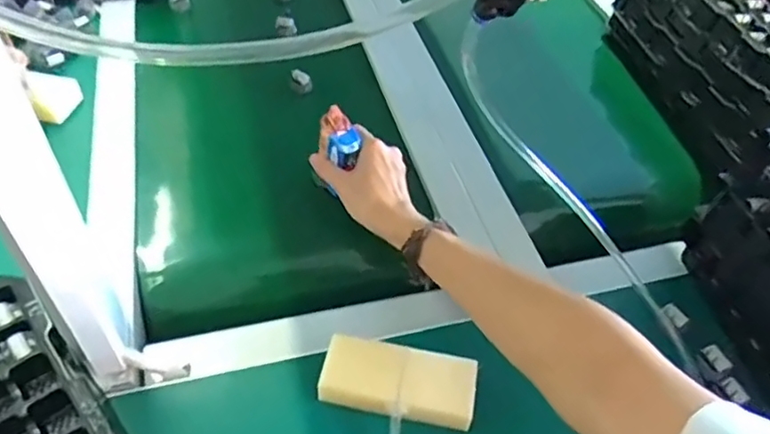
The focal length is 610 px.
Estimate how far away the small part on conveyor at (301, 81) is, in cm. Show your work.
Edge pixels: (299, 69), (299, 94)
Actual span ≈ 3.2 cm
Span in the image = 94 - 69 = 25 px
Distance from the camera = focal length * actual span / span in the image = 610 * 3.2 / 25 = 78.1 cm
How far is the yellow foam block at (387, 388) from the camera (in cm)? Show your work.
Edge pixels: (322, 367), (475, 397)
Actual span ≈ 12.5 cm
Span in the image = sqrt((475 - 322)^2 + (397 - 367)^2) = 156 px
Distance from the camera = focal length * actual span / span in the image = 610 * 12.5 / 156 = 48.9 cm
